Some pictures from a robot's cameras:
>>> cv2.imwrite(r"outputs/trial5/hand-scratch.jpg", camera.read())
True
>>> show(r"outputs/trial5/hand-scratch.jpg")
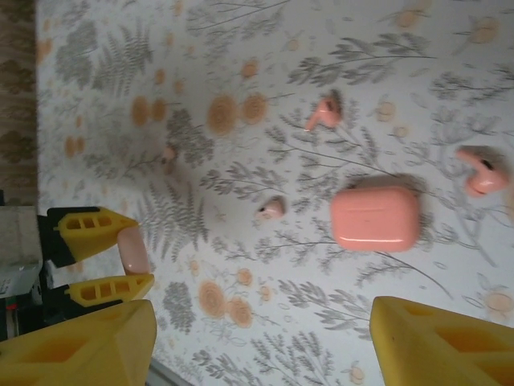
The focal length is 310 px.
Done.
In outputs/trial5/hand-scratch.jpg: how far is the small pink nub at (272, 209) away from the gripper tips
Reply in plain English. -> The small pink nub at (272, 209) is located 7.1 inches from the end effector's fingertips.
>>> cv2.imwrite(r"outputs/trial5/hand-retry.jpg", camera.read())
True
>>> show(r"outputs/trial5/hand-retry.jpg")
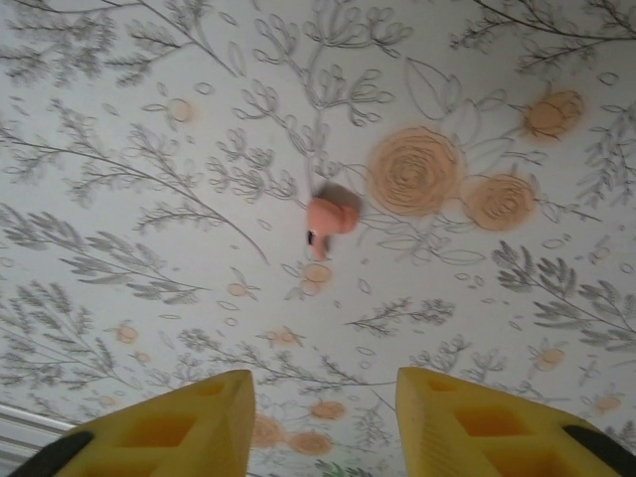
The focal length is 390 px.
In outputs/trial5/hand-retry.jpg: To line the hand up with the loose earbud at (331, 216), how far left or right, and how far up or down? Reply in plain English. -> Lining the jaws up with the loose earbud at (331, 216) requires a translation of 0.1 inches right and 0.5 inches up.
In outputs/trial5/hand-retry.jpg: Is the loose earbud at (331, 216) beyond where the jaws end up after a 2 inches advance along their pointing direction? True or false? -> true
